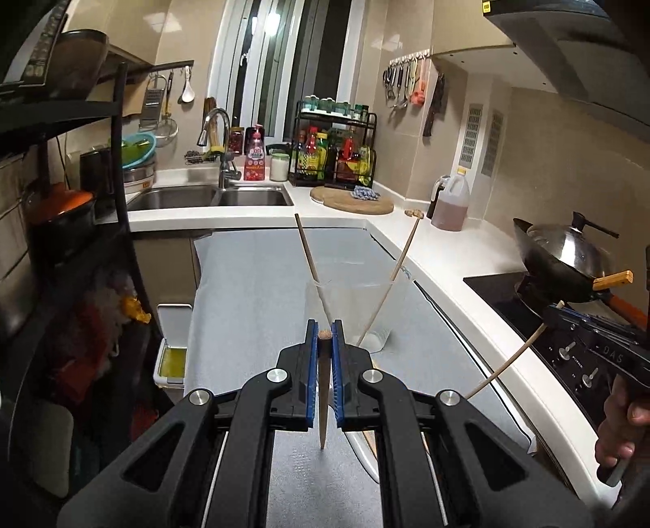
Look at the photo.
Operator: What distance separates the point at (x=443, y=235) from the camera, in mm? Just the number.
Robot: 825
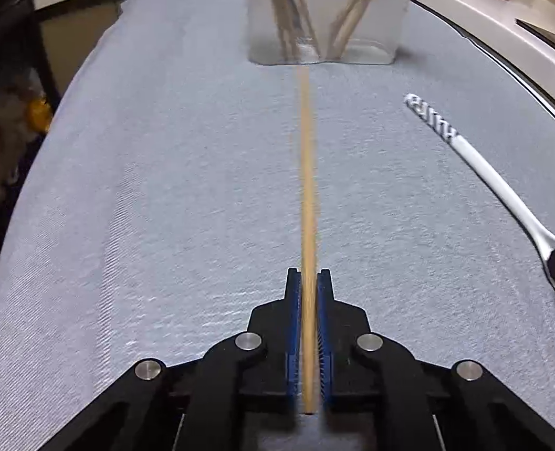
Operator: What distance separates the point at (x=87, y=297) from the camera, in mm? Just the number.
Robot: 124
